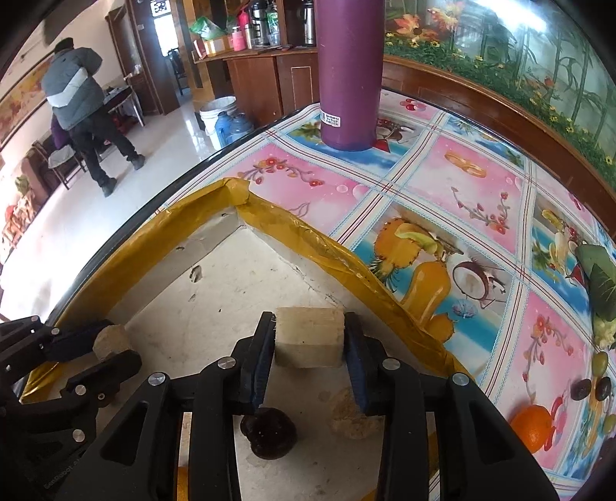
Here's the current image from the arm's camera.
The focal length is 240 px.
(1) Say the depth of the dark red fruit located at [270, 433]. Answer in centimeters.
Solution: Somewhere near 8.5 cm.
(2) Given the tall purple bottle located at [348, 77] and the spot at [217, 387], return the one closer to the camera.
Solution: It's the spot at [217, 387].
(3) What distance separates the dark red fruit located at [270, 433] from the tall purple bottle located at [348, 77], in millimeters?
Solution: About 260 mm.
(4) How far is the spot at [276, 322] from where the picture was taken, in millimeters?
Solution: Roughly 108 mm.
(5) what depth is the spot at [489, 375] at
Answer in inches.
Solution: 4.0 in or so.
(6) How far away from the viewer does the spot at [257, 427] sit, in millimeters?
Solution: It's about 86 mm away.
